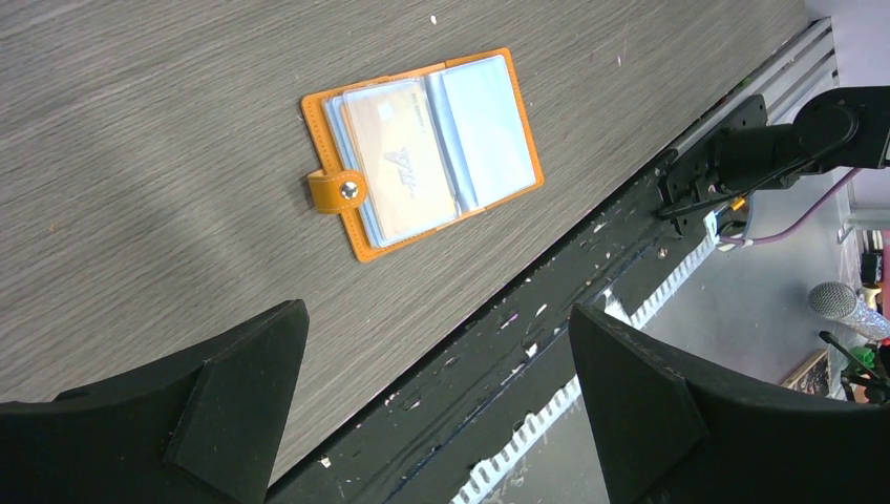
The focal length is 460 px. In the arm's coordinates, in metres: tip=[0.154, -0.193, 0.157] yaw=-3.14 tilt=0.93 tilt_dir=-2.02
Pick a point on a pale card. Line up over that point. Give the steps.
Pale card: pixel (398, 168)
Where the gripper would land: (315, 270)
Offset right in the image ≈ 0.049 m
Offset up in the image ≈ 0.063 m
Image right, in the arm's axes = (cos(yaw), sin(yaw)) = (cos(-3.14), sin(-3.14)) = (-1.000, -0.002)
Image up, in the arm's axes = (-sin(yaw), cos(yaw)) = (0.002, -1.000)
Move = offset right × image right + offset up × image up = 0.049 × (-1.000, -0.002) + 0.063 × (0.002, -1.000) = (-0.049, -0.063) m
New position = tip + move = (0.154, -0.193) + (-0.049, -0.063) = (0.105, -0.256) m
Length of the move = √((-0.049)² + (-0.063)²) = 0.080 m
Lined up already (within 0.02 m)? 0.080 ≥ 0.02, so no
